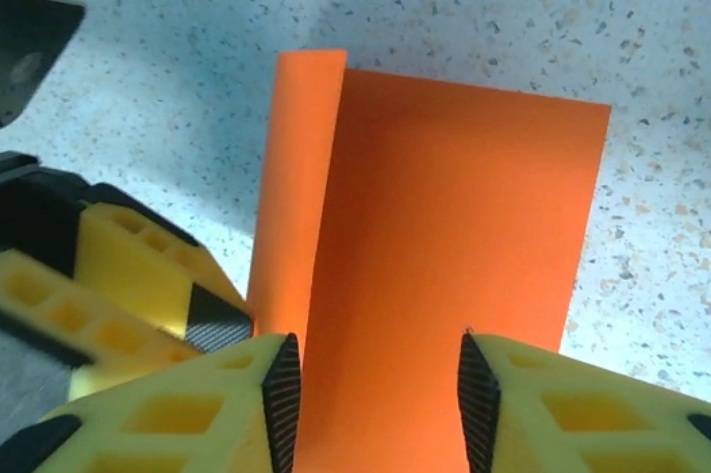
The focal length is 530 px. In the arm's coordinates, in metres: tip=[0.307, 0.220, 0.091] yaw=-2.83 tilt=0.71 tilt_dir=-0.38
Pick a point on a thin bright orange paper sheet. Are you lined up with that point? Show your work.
Thin bright orange paper sheet: pixel (425, 208)
Where the gripper would land if lowered vertically: (524, 271)
Error right in the picture ≈ -0.032 m
Error up in the picture ≈ 0.018 m
Picture right, in the arm's axes = (cos(yaw), sin(yaw)) = (cos(-2.83), sin(-2.83)) = (-0.952, -0.307)
Picture up, in the arm's axes = (-sin(yaw), cos(yaw)) = (0.307, -0.952)
Move = error right × picture right + error up × picture up = -0.032 × (-0.952, -0.307) + 0.018 × (0.307, -0.952) = (0.036, -0.007) m
Target = tip + move = (0.307, 0.220) + (0.036, -0.007) = (0.343, 0.213) m
Length of the move = √(0.036² + (-0.007)²) = 0.037 m
Lined up (within 0.02 m)? 0.037 ≥ 0.02, so no
